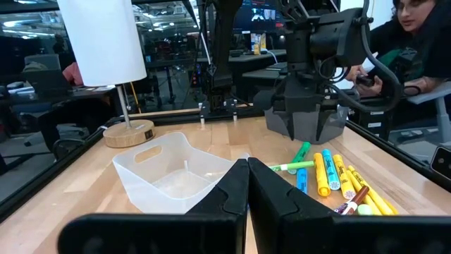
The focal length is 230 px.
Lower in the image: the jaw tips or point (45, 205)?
point (45, 205)
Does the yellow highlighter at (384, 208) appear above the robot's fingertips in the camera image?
no
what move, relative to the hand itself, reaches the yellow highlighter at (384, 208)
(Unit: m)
right by 0.210 metres; down by 0.157 metres; forward by 0.164 metres
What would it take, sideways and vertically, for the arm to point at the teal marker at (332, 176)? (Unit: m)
right by 0.170 metres; down by 0.153 metres
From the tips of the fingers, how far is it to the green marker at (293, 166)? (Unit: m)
roughly 0.331 metres
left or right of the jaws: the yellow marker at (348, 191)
right
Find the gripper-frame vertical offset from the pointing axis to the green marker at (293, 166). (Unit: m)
down by 0.150 metres
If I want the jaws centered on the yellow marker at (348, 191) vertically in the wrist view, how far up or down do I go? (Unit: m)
down by 0.160 metres
